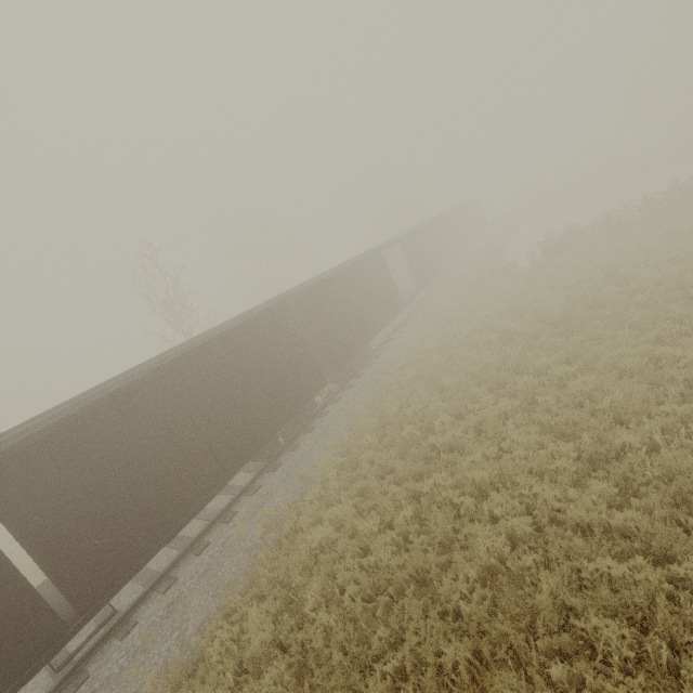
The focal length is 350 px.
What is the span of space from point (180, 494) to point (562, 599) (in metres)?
8.11

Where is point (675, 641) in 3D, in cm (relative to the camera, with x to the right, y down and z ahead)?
(383, 344, 404)

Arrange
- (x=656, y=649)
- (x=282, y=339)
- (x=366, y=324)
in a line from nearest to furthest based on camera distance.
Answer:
1. (x=656, y=649)
2. (x=282, y=339)
3. (x=366, y=324)

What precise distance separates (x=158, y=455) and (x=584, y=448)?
9.62 meters

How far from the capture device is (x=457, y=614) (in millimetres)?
5555

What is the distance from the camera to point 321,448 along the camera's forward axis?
11836mm

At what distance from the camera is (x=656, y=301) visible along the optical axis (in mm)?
10477

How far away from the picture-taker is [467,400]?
11.0 meters

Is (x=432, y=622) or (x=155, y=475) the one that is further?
(x=155, y=475)

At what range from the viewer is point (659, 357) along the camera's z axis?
853 cm

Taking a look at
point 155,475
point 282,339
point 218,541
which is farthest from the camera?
point 282,339

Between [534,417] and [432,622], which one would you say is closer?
[432,622]

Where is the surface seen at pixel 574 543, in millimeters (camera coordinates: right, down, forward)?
(3348, 2887, 5090)

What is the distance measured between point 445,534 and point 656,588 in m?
3.11

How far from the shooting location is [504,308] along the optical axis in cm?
1708

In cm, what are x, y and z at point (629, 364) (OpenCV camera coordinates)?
(691, 44, 846)

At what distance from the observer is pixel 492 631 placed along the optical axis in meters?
4.75

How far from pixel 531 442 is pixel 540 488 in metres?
1.70

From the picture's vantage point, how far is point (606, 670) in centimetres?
404

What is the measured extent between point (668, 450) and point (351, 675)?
6.19 meters

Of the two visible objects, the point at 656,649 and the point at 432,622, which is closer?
the point at 656,649
